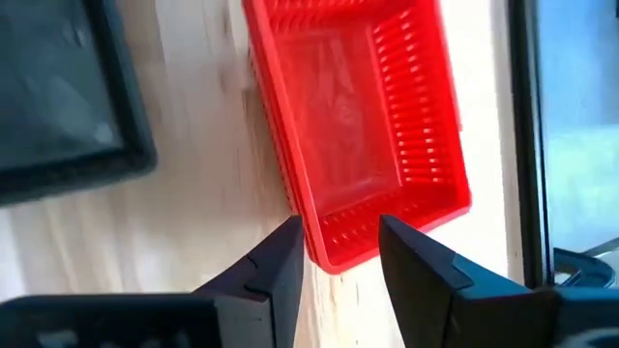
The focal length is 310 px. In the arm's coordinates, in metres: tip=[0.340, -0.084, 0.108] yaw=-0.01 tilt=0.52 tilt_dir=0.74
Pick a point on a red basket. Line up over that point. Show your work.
Red basket: at (351, 62)
Where the gripper would land: (263, 200)
Offset right in the picture ≈ 0.067 m
Offset up in the picture ≈ 0.103 m
Picture right, in the arm's axes = (cos(yaw), sin(yaw)) = (cos(-0.01), sin(-0.01)) = (1.000, -0.010)
Picture up, in the arm's axes = (-sin(yaw), cos(yaw)) = (0.010, 1.000)
Move = offset right × picture right + offset up × picture up = 0.067 × (1.000, -0.010) + 0.103 × (0.010, 1.000) = (0.068, 0.102) m
Goal = tip + move = (0.340, -0.084) + (0.068, 0.102) = (0.408, 0.018) m
Distance to move = √(0.068² + 0.102²) = 0.123 m
Lined up to begin with (within 0.02 m)? 0.123 ≥ 0.02, so no
